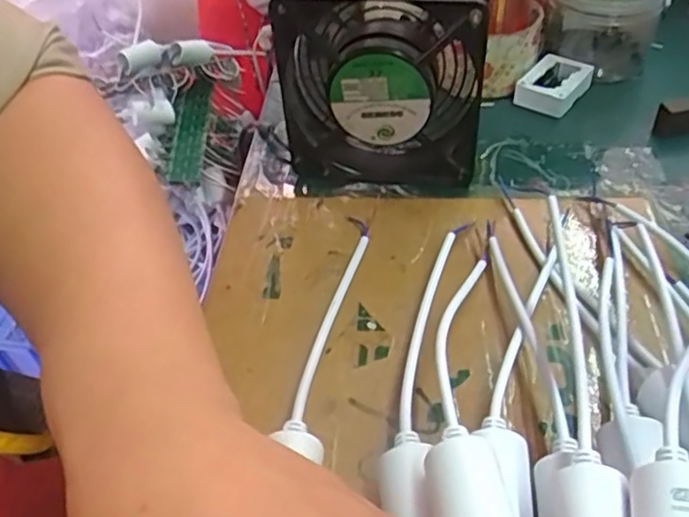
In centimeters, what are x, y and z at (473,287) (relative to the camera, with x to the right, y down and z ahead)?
(7.1, 1.6, 35.0)

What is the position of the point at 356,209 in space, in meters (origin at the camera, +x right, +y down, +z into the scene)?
(0.008, -0.031, 0.412)

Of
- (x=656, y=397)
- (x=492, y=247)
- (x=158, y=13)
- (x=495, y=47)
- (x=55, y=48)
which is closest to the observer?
(x=656, y=397)

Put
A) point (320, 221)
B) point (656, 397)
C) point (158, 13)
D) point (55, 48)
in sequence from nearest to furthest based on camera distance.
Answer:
point (656, 397) → point (55, 48) → point (320, 221) → point (158, 13)

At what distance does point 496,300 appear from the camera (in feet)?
1.115

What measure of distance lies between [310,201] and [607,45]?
294mm

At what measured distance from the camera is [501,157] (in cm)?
44.7

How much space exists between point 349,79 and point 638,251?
0.629ft

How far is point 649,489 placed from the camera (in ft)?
0.641

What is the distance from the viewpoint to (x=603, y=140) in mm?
443

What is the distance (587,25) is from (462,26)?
0.234 metres

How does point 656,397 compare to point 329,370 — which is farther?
point 329,370

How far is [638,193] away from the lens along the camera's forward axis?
40.1 centimetres

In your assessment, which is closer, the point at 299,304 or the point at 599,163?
the point at 299,304

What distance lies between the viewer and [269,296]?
1.203 feet

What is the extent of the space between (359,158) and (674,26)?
1.035 feet

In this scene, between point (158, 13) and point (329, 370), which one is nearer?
point (329, 370)

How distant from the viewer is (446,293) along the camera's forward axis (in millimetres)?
348

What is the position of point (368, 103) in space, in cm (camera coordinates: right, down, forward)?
(1.5, -9.3, 39.4)

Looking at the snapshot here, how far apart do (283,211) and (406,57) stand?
0.390 ft

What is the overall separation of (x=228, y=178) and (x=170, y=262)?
49.5 cm

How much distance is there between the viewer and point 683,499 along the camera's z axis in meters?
0.188

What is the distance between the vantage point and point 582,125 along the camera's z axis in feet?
1.518
